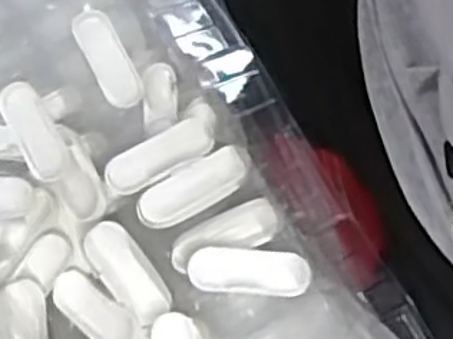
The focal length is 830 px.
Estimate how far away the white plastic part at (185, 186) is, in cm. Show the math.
Edge pixels: (139, 218), (245, 159)
Actual size ≈ 6.9 cm
Size in pixels = √((245 - 139)² + (218 - 159)²) = 121 px
Depth = focal length × actual size / size in pixels = 830 × 6.9 / 121 = 47.3 cm
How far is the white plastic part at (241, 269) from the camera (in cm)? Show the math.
Edge pixels: (186, 267), (313, 276)
Actual size ≈ 7.0 cm
Size in pixels = √((313 - 186)² + (276 - 267)²) = 127 px
Depth = focal length × actual size / size in pixels = 830 × 7.0 / 127 = 45.7 cm
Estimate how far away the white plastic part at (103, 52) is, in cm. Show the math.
Edge pixels: (84, 10), (133, 106)
Actual size ≈ 6.7 cm
Size in pixels = √((133 - 84)² + (106 - 10)²) = 108 px
Depth = focal length × actual size / size in pixels = 830 × 6.7 / 108 = 51.5 cm
